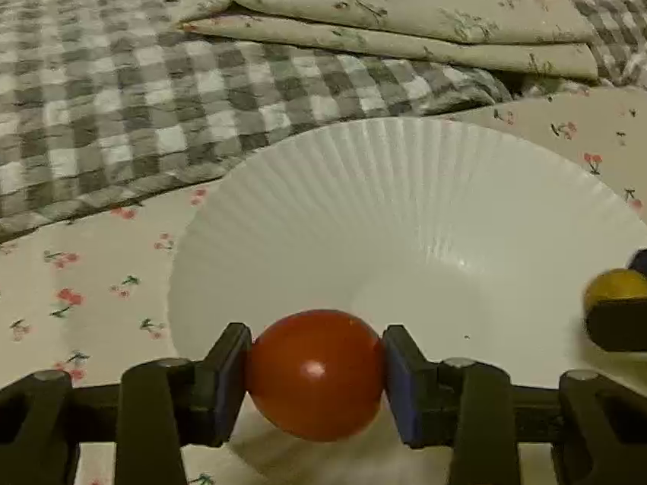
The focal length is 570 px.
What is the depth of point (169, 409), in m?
0.09
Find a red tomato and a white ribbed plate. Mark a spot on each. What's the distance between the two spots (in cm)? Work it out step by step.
Red tomato: pixel (314, 370), depth ~ 12.7 cm
White ribbed plate: pixel (458, 232), depth ~ 26.9 cm
Difference in the image plane ~ 7.3 cm
Depth difference = 26.9 - 12.7 = 14.2 cm
Total distance = sqrt(difference in the image plane**2 + depth difference**2) = sqrt(7.3**2 + 14.2**2) = 16.0 cm
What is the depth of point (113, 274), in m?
0.26
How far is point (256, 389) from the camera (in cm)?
13.3
